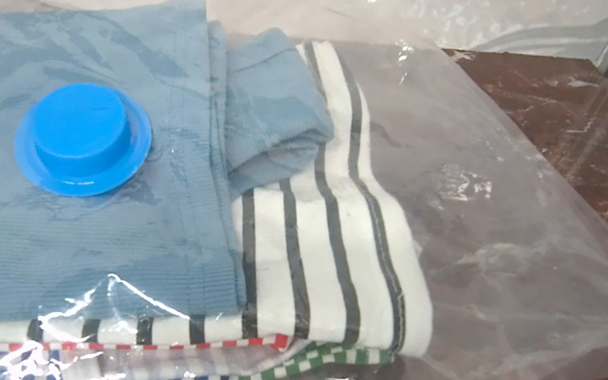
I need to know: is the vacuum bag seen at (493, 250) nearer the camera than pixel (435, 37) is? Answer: Yes
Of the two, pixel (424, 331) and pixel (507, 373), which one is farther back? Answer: Pixel (507, 373)
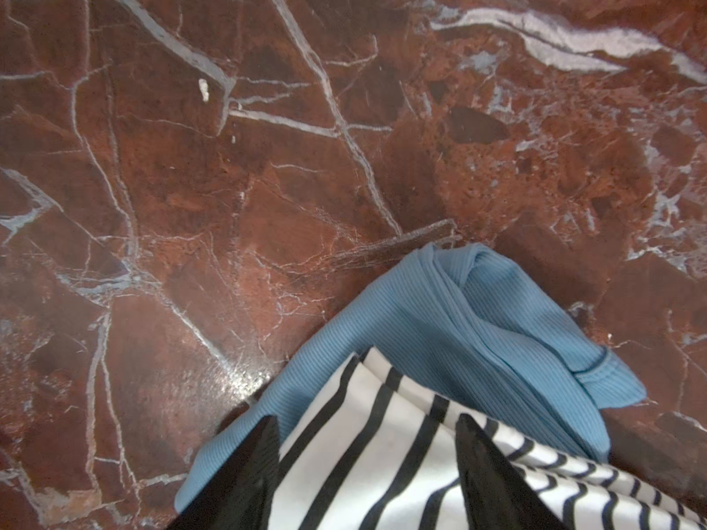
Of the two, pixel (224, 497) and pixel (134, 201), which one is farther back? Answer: Pixel (134, 201)
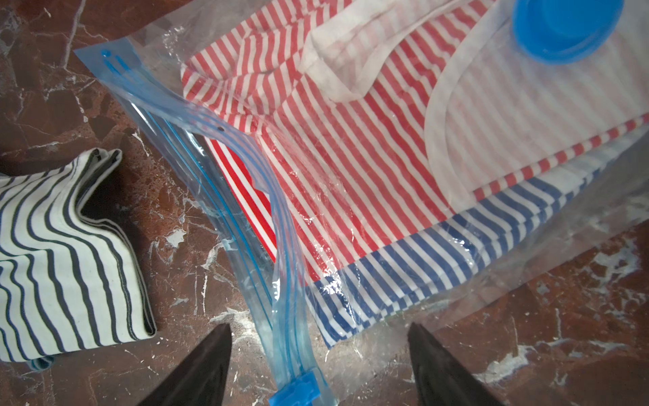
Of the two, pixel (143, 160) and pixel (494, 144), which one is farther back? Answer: Pixel (143, 160)
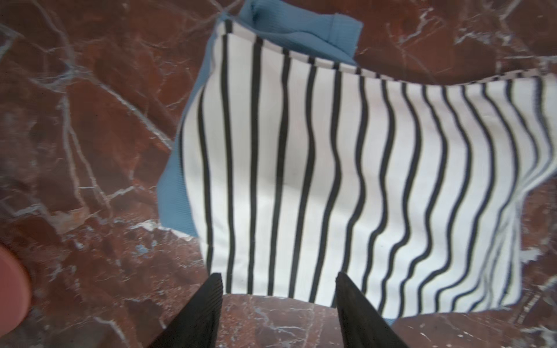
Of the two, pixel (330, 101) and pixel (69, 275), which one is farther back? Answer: Pixel (69, 275)
